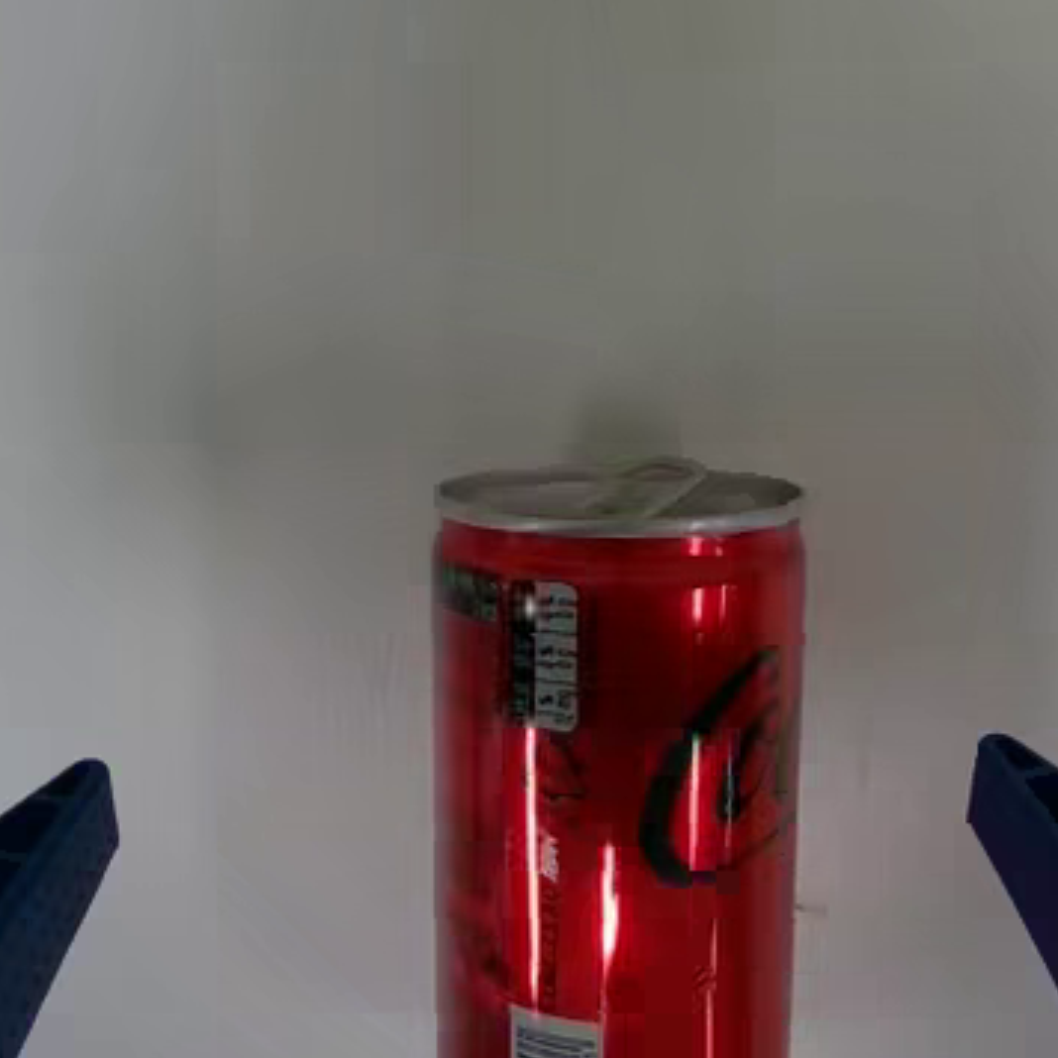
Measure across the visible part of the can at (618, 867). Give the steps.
Real span ~ 4.8 cm
Endpoints: (435, 867), (794, 867)
Apparent span = 794 - 435 = 359 px
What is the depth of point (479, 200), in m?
0.19
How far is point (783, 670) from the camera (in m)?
0.15
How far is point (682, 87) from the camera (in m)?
0.18
